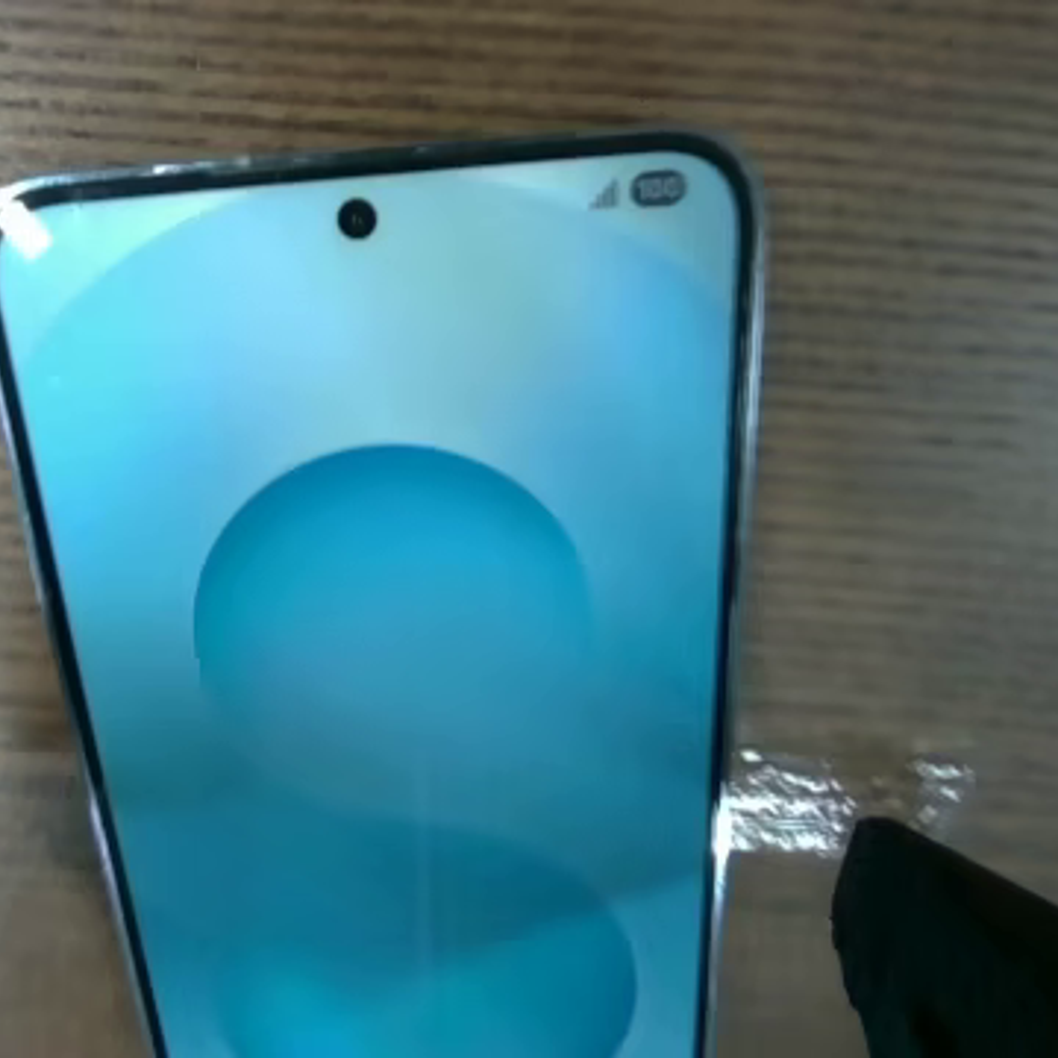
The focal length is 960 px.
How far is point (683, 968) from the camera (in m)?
0.113
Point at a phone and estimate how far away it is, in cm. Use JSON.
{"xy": [377, 365], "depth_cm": 8.7}
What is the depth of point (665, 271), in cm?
8.5
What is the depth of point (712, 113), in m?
0.089
